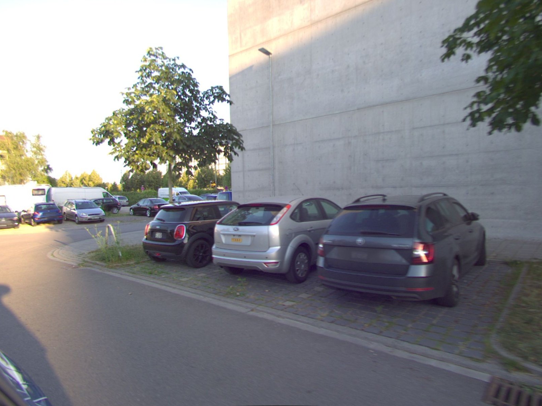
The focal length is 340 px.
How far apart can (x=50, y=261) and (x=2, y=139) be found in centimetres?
6837

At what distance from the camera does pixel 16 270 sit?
8.01m

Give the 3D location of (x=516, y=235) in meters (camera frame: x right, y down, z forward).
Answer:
(6.49, 0.84, 8.73)

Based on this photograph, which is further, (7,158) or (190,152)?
(7,158)

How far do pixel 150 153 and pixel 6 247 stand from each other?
8.51 meters

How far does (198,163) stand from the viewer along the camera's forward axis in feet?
30.5

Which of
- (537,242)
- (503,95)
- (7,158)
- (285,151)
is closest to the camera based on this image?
(503,95)

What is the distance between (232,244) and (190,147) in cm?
443

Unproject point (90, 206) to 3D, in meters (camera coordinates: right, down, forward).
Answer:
(-13.09, 0.21, 24.99)

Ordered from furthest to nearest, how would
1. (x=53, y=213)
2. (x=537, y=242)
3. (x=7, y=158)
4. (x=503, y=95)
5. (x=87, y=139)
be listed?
(x=7, y=158)
(x=53, y=213)
(x=87, y=139)
(x=537, y=242)
(x=503, y=95)

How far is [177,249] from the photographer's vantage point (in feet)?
23.8

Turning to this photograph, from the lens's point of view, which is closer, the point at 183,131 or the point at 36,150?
the point at 183,131

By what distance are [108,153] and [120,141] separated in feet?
1.38

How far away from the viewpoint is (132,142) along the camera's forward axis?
29.9ft

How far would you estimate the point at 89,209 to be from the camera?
23594 millimetres

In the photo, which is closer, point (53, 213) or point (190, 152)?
point (190, 152)

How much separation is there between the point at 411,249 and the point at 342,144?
8741 millimetres

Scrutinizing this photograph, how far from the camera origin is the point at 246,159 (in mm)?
15133

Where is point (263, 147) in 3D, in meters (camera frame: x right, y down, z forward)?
(-0.34, -2.32, 14.55)

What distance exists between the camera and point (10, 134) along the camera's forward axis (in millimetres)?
53085

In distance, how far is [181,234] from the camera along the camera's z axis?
23.9 feet

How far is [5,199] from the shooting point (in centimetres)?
2463

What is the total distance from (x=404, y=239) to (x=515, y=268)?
377cm
